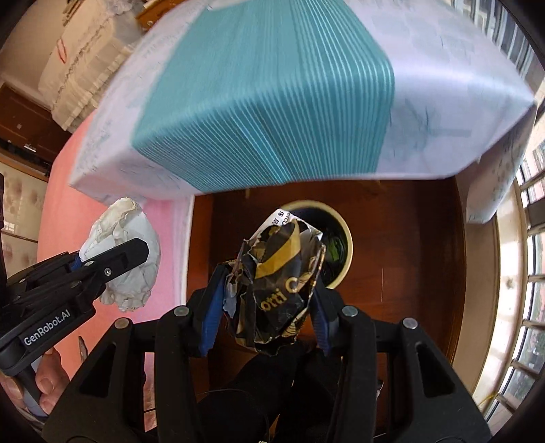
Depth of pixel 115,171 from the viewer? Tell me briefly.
Somewhere near 20 centimetres.
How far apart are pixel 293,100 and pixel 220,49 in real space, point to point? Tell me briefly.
Roughly 12 centimetres.
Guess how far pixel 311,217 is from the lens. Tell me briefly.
Close to 60 centimetres.
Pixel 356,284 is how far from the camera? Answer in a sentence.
The camera is 65 centimetres from pixel 356,284.
